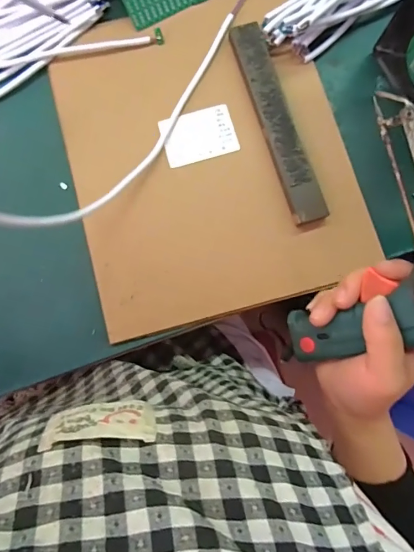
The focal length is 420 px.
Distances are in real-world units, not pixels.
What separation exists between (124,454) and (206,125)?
29.3cm

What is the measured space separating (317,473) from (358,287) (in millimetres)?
130

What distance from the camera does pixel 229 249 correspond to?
1.308 ft

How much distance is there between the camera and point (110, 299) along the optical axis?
377 millimetres

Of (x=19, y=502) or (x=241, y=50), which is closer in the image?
(x=19, y=502)

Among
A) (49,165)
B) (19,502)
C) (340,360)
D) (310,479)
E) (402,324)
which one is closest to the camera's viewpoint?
(19,502)

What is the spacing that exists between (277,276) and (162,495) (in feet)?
0.727

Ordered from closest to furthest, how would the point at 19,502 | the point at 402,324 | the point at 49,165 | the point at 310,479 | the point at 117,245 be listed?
the point at 19,502, the point at 310,479, the point at 402,324, the point at 117,245, the point at 49,165

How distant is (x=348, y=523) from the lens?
0.710 ft

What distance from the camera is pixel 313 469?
0.771 ft

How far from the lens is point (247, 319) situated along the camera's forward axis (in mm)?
619

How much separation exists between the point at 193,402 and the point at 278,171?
0.223m

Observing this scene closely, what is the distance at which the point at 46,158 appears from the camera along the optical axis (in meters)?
0.502

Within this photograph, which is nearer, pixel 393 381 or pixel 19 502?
pixel 19 502

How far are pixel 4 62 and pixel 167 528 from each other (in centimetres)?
43.1

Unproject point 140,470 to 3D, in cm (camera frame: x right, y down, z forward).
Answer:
(-3.3, 9.4, 22.0)

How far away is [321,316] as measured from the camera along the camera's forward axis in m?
0.316

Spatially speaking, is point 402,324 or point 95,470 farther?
point 402,324

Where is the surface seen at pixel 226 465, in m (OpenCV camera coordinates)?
(0.010, 0.093, 0.224)

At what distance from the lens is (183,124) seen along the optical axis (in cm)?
39.2

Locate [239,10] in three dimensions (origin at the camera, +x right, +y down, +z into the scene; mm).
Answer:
(34, -274, 399)

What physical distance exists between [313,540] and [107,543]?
9.1 cm

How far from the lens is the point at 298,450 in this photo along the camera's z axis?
24.4cm
